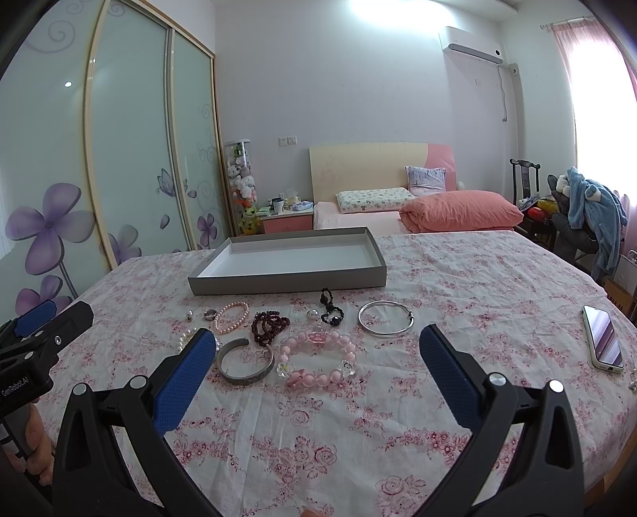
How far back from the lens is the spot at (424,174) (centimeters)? About 209.0 cm.
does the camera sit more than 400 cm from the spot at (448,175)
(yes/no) No.
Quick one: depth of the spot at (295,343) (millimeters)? Approximately 264 mm.
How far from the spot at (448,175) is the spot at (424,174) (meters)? I get 0.333 m.
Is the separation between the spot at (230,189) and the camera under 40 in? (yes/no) No.
